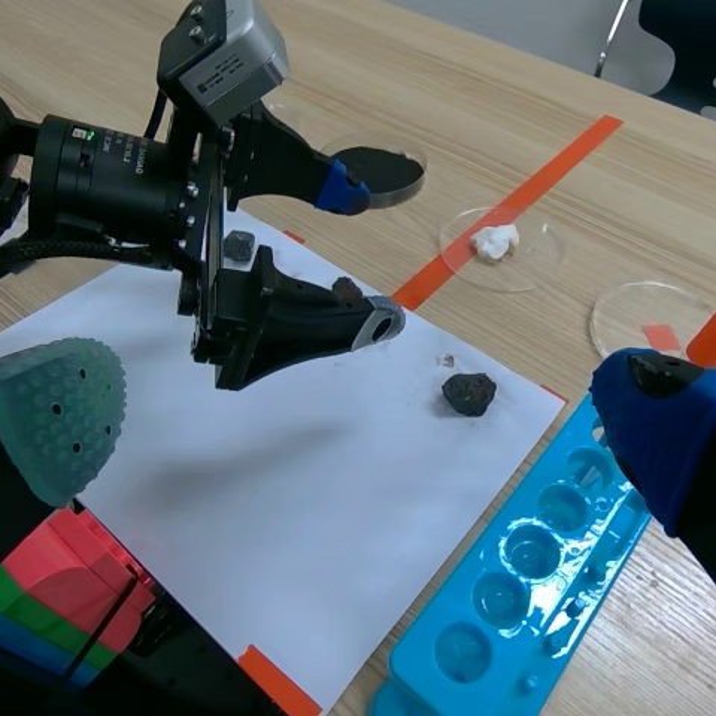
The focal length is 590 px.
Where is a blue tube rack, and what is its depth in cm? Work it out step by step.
Position in the image: (525, 569)
Opposite edges: (470, 549), (581, 634)
Span in the image = √((581 − 470)² + (634 − 549)²) = 140 px
Real span ≈ 6.1 cm
Depth = focal length × real span / span in the image = 590 × 6.1 / 140 = 25.7 cm
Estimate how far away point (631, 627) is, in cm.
27.0
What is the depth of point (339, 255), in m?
0.420
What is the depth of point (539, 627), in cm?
25.1
